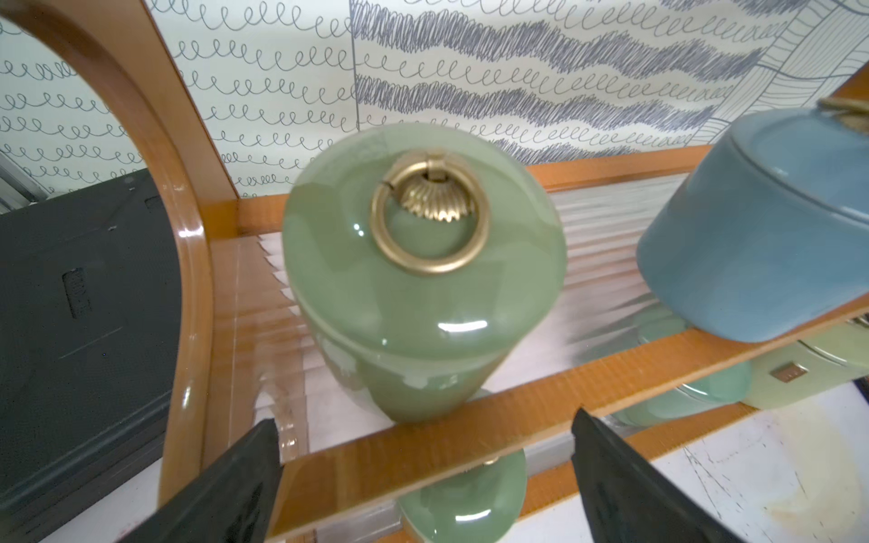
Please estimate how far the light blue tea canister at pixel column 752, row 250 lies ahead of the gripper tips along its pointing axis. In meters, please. 0.048 m.
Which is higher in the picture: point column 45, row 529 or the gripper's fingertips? The gripper's fingertips.
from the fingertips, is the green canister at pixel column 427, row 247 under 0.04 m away No.
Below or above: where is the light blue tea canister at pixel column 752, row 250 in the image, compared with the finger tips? Above.
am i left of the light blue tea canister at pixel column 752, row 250 Yes.
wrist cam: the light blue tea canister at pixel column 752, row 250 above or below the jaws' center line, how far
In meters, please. Up 0.038 m.
